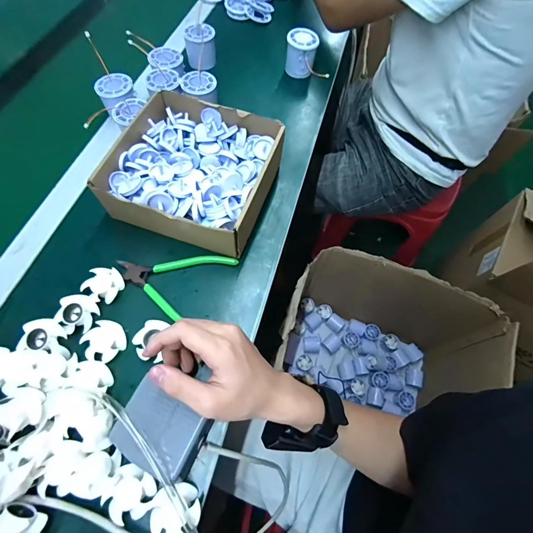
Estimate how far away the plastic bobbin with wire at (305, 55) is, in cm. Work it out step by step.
Endpoints: (303, 27), (303, 79)
Physical size ≈ 9.4 cm
Size in the image = 79 - 27 = 52 px
Focal length ≈ 310 px
Distance = focal length × physical size / size in the image = 310 × 9.4 / 52 = 56.0 cm
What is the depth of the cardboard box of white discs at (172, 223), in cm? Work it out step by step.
Endpoints: (109, 150), (265, 201)
Physical size ≈ 22.7 cm
Size in the image = √((265 - 109)² + (201 - 150)²) = 164 px
Distance = focal length × physical size / size in the image = 310 × 22.7 / 164 = 42.9 cm
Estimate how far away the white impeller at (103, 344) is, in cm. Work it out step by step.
Endpoints: (79, 342), (127, 342)
Physical size ≈ 5.3 cm
Size in the image = 127 - 79 = 48 px
Distance = focal length × physical size / size in the image = 310 × 5.3 / 48 = 34.2 cm
